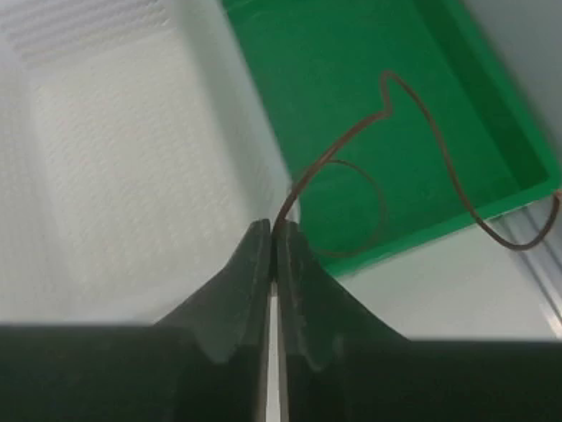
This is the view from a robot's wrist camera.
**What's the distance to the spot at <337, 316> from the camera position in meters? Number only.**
0.088

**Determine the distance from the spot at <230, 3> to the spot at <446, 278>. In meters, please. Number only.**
0.406

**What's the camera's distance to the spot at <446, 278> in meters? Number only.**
0.556

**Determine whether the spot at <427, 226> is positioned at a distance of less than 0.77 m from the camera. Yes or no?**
Yes

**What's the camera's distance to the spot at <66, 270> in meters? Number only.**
0.564

